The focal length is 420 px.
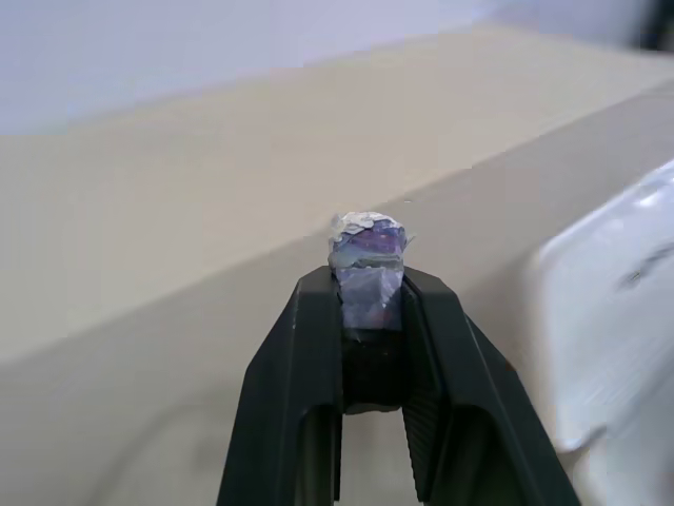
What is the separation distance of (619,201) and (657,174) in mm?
46

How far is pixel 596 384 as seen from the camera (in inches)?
7.15

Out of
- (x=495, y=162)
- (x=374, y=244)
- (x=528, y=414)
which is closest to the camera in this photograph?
(x=528, y=414)

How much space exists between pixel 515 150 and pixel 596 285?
0.890 feet

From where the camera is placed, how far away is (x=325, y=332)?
67 mm

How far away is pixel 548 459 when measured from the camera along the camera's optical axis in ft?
0.183

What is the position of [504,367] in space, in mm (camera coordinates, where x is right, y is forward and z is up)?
(26, 64, -18)

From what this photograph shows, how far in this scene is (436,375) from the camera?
2.43 inches

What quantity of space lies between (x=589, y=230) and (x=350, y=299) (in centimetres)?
13.6

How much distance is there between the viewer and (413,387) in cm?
7.0

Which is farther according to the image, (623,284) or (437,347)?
(623,284)

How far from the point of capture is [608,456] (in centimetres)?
17.9

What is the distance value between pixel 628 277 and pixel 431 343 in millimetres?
182

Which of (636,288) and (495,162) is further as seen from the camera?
(495,162)

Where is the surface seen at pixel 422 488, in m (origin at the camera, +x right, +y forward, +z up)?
(0.014, 0.067, -0.039)

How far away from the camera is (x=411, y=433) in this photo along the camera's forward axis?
73 mm

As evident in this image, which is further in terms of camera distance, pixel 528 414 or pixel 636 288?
pixel 636 288

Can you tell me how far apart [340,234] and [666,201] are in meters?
0.212

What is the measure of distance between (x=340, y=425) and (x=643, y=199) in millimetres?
207

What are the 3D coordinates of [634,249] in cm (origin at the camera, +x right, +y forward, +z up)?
(14.4, 19.8, 0.2)

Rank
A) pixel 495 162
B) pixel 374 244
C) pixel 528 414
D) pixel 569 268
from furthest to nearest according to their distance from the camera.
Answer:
pixel 495 162, pixel 569 268, pixel 374 244, pixel 528 414

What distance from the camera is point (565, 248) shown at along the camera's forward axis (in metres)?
0.158

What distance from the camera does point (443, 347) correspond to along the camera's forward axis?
6.5 cm
